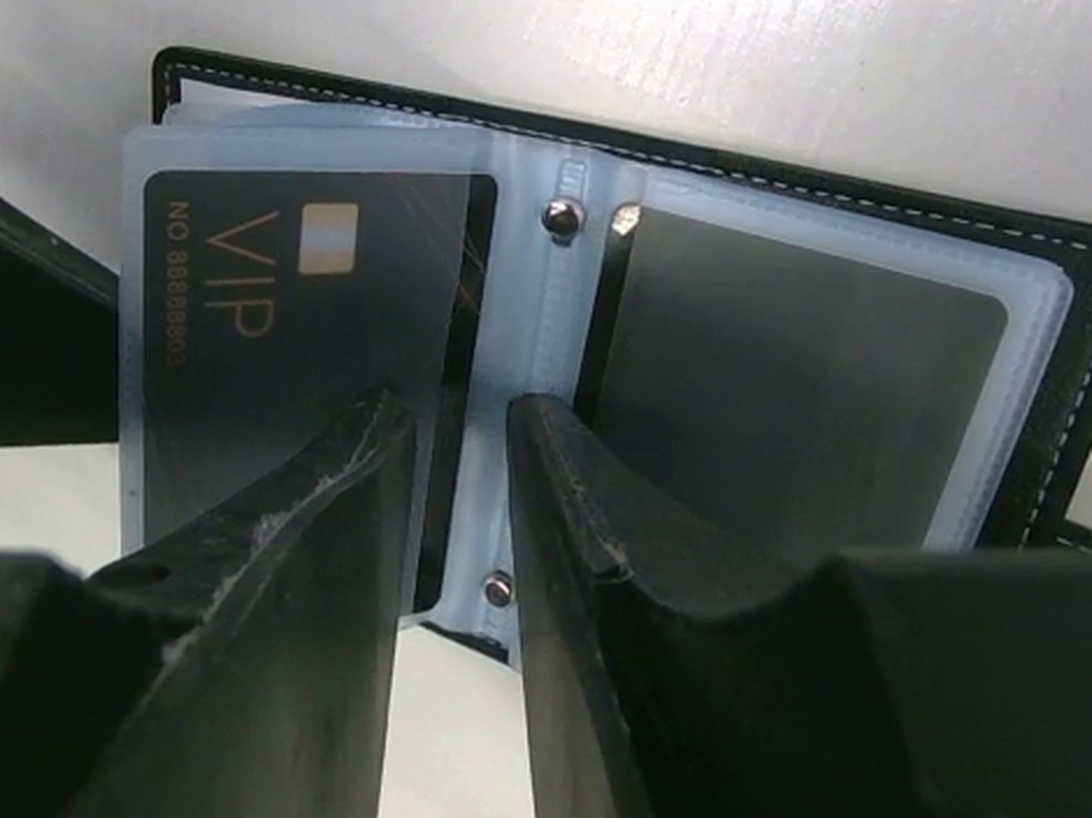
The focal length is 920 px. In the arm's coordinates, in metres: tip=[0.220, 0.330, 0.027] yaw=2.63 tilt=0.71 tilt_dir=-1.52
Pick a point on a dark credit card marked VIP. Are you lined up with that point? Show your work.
Dark credit card marked VIP: at (307, 293)
Going straight down, the gripper lands at: (460, 411)
Error right in the picture: about -0.016 m
Error up in the picture: about 0.022 m
Picture right, in the arm's axes = (cos(yaw), sin(yaw)) = (cos(2.63), sin(2.63)) = (-0.872, 0.490)
Picture up, in the arm's axes = (-sin(yaw), cos(yaw)) = (-0.490, -0.872)
Move = error right * picture right + error up * picture up = -0.016 * (-0.872, 0.490) + 0.022 * (-0.490, -0.872) = (0.003, -0.027) m
Goal = tip + move = (0.220, 0.330) + (0.003, -0.027) = (0.223, 0.303) m
Distance to move = sqrt(0.003^2 + (-0.027)^2) = 0.027 m
Lined up (within 0.02 m)? 0.027 >= 0.02, so no
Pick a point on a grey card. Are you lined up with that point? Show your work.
Grey card: at (795, 389)
Going straight down, the gripper lands at: (460, 411)
Error right in the picture: about 0.051 m
Error up in the picture: about 0.010 m
Picture right, in the arm's axes = (cos(yaw), sin(yaw)) = (cos(2.63), sin(2.63)) = (-0.872, 0.490)
Picture up, in the arm's axes = (-sin(yaw), cos(yaw)) = (-0.490, -0.872)
Move = error right * picture right + error up * picture up = 0.051 * (-0.872, 0.490) + 0.010 * (-0.490, -0.872) = (-0.049, 0.016) m
Goal = tip + move = (0.220, 0.330) + (-0.049, 0.016) = (0.171, 0.346) m
Distance to move = sqrt((-0.049)^2 + 0.016^2) = 0.052 m
Lined up (within 0.02 m)? 0.052 >= 0.02, so no
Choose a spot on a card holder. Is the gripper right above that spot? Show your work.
Card holder: at (1065, 300)
Going straight down, the gripper lands at: (460, 411)
Error right in the picture: about 0.082 m
Error up in the picture: about 0.027 m
Picture right, in the arm's axes = (cos(yaw), sin(yaw)) = (cos(2.63), sin(2.63)) = (-0.872, 0.490)
Picture up, in the arm's axes = (-sin(yaw), cos(yaw)) = (-0.490, -0.872)
Move = error right * picture right + error up * picture up = 0.082 * (-0.872, 0.490) + 0.027 * (-0.490, -0.872) = (-0.085, 0.017) m
Goal = tip + move = (0.220, 0.330) + (-0.085, 0.017) = (0.135, 0.347) m
Distance to move = sqrt((-0.085)^2 + 0.017^2) = 0.087 m
Lined up (within 0.02 m)? 0.087 >= 0.02, so no
